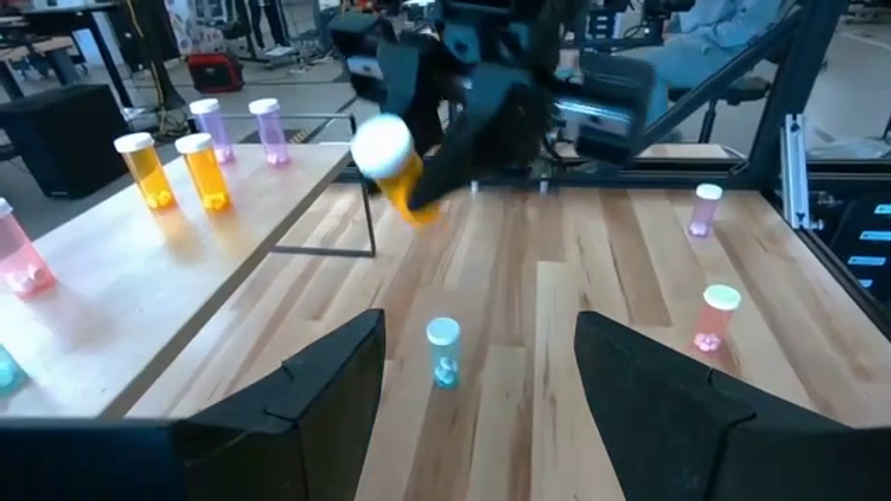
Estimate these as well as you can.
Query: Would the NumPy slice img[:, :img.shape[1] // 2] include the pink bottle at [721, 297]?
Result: no
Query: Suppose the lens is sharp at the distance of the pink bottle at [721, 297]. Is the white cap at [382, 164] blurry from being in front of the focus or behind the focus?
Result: in front of the focus
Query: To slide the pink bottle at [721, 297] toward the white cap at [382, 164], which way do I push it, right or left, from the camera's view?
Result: left
